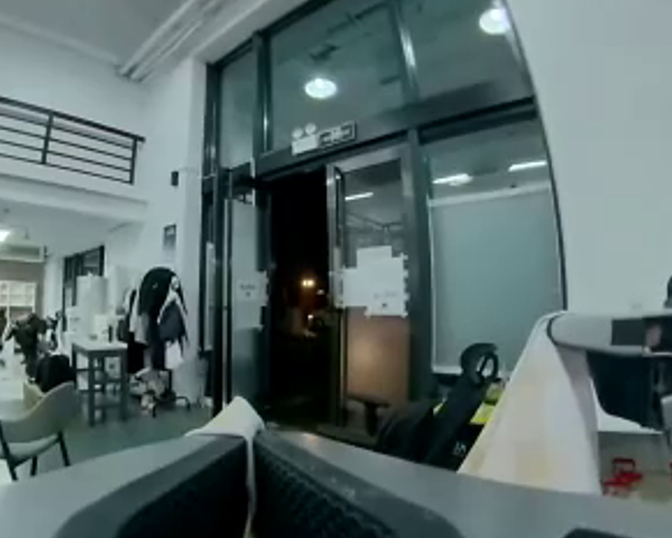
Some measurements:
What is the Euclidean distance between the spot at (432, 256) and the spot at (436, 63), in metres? 1.584 metres
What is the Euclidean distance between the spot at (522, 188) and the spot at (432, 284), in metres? 0.907 metres
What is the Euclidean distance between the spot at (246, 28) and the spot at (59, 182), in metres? 2.958 metres
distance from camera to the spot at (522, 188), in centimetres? 235.7 centimetres
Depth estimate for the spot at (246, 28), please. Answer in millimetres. 3600 millimetres
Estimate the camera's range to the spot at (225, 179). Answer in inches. 115.0 inches
